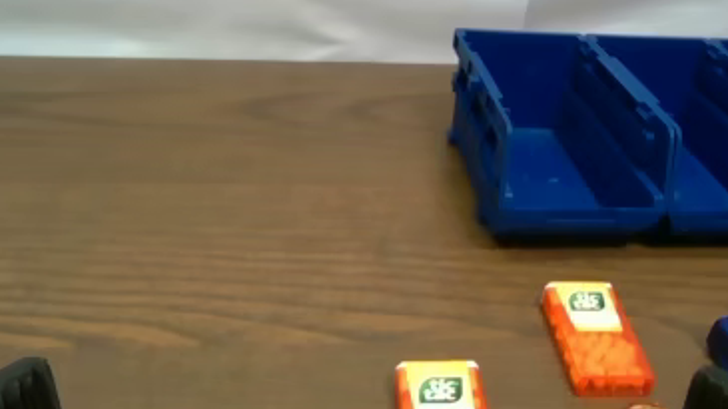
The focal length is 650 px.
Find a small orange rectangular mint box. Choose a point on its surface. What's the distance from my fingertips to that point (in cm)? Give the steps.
Where the fingertips would meet: pixel (358, 404), depth ≈ 9.6 cm
Small orange rectangular mint box: pixel (595, 336), depth ≈ 31.9 cm
Forward = object depth − fingertip depth = 31.9 − 9.6 = 22.3 cm
Right of the fingertips ≈ 11.8 cm
Down from the fingertips ≈ 4.9 cm
Distance = √(forward² + right² + down²) = √(22.3² + 11.8² + 4.9²) = 25.7 cm
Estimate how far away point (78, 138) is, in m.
0.48
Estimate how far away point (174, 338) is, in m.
0.32
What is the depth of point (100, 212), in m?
0.41
